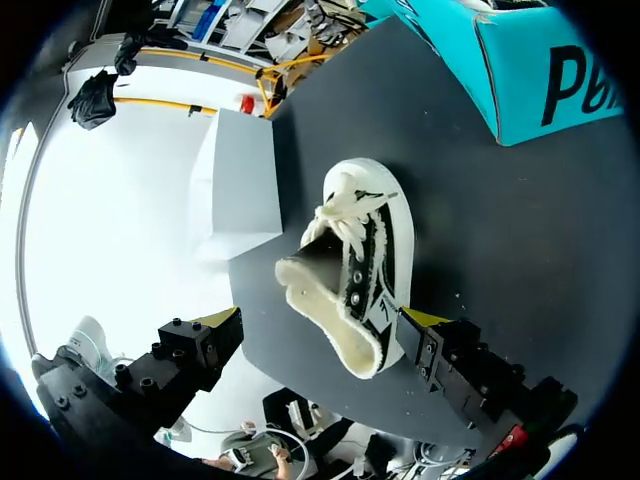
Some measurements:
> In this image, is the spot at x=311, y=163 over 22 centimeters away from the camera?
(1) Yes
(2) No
1
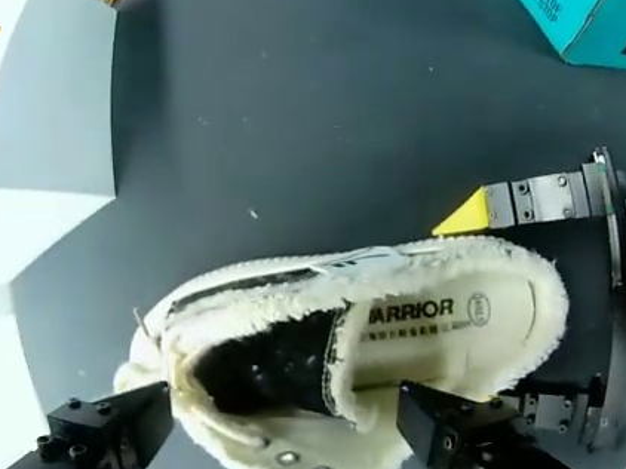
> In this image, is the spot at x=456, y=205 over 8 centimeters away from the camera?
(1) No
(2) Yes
2
